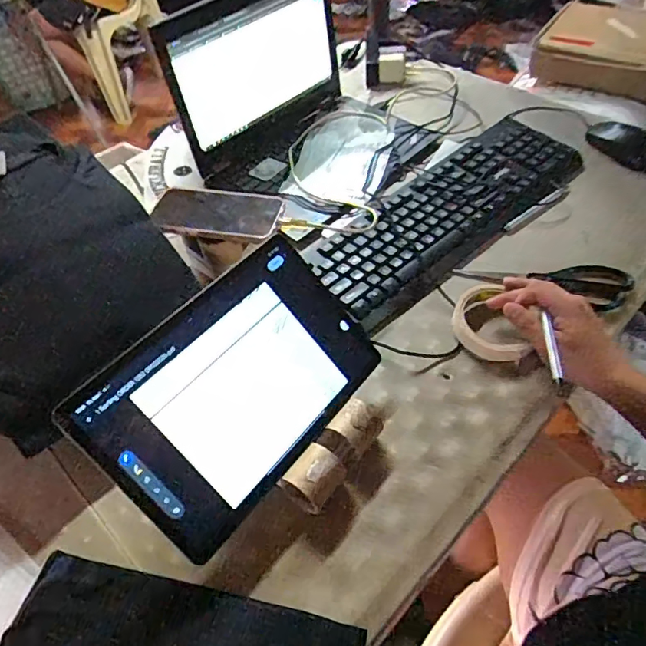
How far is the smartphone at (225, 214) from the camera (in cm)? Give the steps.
Edges: (154, 208), (279, 220)
True span across the view: about 14.0 cm
Span in pixels = sqrt((279 - 154)^2 + (220 - 208)^2) = 126 px
Focal length: about 510 px
Distance = focal length * true span / span in pixels = 510 * 14.0 / 126 = 56.7 cm
